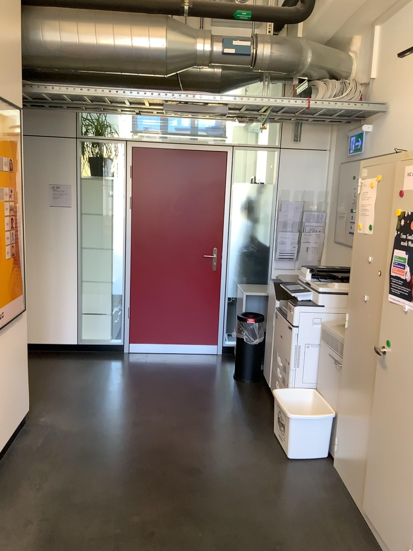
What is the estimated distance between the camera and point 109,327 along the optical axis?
4.87 m

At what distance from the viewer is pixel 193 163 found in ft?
15.0

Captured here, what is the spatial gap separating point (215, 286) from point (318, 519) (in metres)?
2.67

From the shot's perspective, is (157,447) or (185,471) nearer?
(185,471)

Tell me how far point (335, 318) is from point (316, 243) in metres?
1.75

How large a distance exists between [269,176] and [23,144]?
2.41 meters

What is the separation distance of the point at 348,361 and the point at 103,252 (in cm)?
293

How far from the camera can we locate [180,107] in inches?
139

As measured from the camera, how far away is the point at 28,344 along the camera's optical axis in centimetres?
470

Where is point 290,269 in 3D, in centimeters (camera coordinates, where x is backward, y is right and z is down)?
(-461, 85, 0)

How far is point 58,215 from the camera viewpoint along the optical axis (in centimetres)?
456

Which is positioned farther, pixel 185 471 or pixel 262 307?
pixel 262 307

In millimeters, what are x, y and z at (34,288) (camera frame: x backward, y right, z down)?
(-4680, -1739, 193)

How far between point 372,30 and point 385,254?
91.9 inches

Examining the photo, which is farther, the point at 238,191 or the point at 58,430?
the point at 238,191

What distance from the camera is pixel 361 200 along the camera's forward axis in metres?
2.42

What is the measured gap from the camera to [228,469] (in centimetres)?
281

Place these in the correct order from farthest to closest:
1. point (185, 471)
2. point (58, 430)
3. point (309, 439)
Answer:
point (58, 430) > point (309, 439) > point (185, 471)

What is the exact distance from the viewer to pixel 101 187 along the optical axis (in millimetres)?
4672

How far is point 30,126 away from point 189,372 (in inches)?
110

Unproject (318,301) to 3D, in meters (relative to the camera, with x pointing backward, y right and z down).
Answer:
(-3.27, 0.80, 0.23)

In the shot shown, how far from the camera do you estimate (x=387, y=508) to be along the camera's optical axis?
2148 mm

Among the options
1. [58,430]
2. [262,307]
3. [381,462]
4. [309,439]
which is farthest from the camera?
[262,307]
